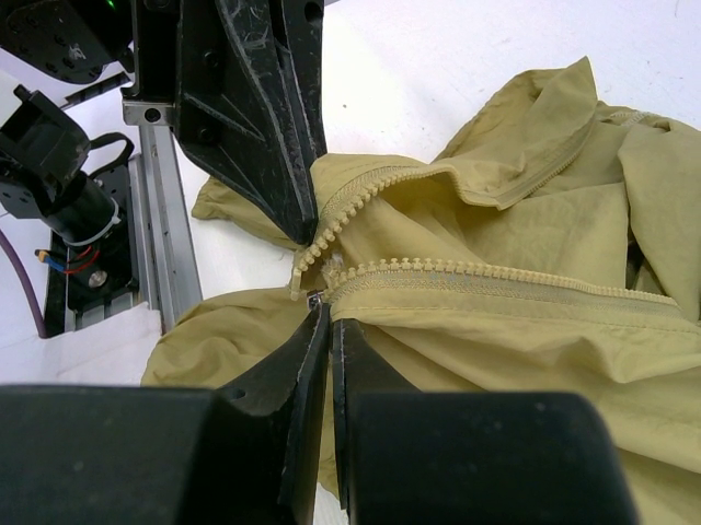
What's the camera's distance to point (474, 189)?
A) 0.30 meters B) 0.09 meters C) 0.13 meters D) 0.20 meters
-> A
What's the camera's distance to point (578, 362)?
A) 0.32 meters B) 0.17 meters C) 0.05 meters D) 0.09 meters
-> B
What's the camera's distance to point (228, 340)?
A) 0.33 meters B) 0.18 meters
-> A
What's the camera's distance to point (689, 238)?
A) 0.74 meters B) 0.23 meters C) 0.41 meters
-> B
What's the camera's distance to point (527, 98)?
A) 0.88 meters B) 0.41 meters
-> B
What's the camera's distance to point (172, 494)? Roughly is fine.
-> 0.03 meters.
